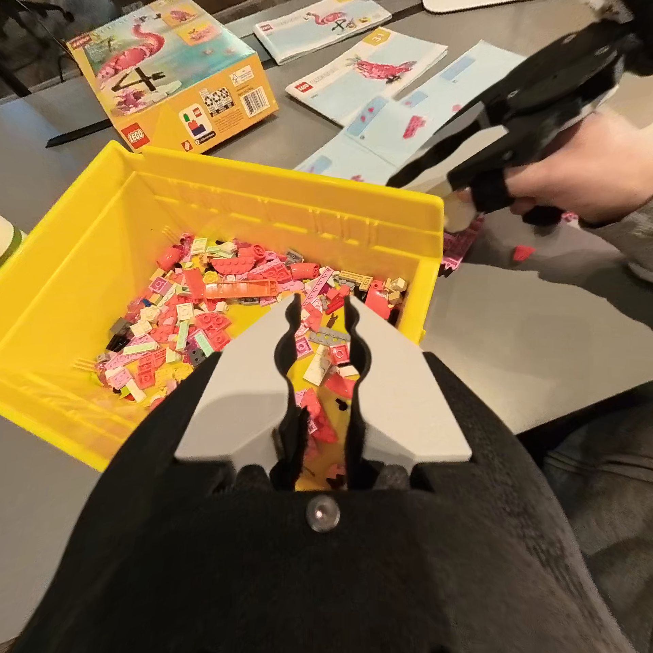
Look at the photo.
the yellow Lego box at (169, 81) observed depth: 328 millimeters.
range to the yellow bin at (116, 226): 253 millimeters.
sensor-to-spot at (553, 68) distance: 169 millimeters.
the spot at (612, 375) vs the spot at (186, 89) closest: The spot at (612, 375).
